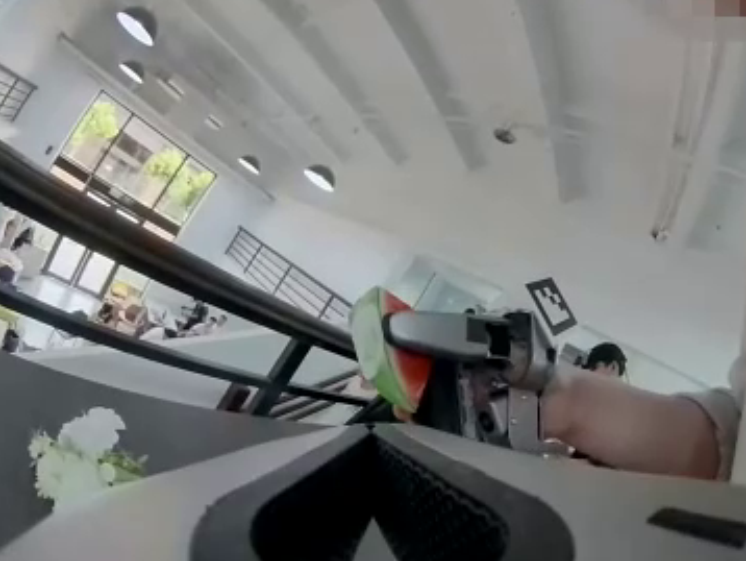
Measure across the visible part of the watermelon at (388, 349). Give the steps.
Actual span ≈ 9.5 cm
Opposite edges: (366, 293), (413, 409)
Apparent span = √((413 − 366)² + (409 − 293)²) = 125 px
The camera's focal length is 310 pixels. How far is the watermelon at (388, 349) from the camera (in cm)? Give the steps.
Distance = focal length × actual span / apparent span = 310 × 9.5 / 125 = 23.6 cm
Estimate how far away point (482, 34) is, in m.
2.018
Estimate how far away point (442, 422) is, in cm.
24.5
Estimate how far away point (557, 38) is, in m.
1.731
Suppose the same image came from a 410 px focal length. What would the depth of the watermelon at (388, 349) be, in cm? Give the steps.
Distance = focal length × actual span / apparent span = 410 × 9.5 / 125 = 31.2 cm
